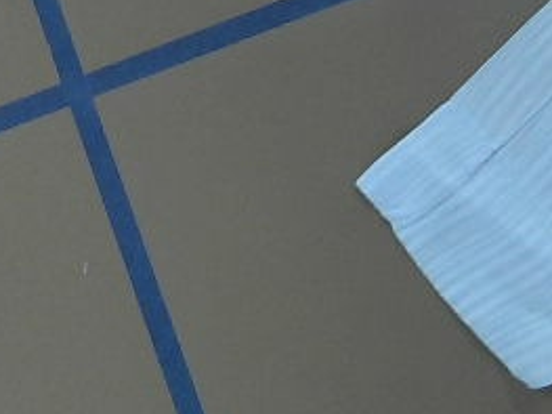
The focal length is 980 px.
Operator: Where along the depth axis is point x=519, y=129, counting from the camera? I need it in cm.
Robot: 39.5 cm.
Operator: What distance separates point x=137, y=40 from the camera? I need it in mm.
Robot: Close to 391 mm.
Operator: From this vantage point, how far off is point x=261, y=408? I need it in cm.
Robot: About 38.4 cm from the camera.
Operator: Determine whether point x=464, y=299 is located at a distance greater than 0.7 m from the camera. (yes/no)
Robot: no
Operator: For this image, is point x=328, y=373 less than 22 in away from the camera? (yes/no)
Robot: yes
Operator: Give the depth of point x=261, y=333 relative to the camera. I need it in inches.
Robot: Approximately 15.2 in.
